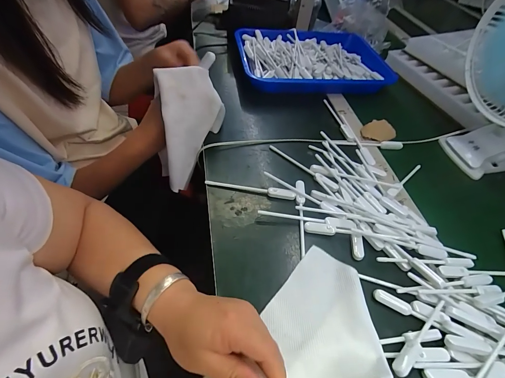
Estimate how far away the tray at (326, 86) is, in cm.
67.9
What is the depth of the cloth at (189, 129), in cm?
43.3
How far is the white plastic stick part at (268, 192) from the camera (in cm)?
42.3
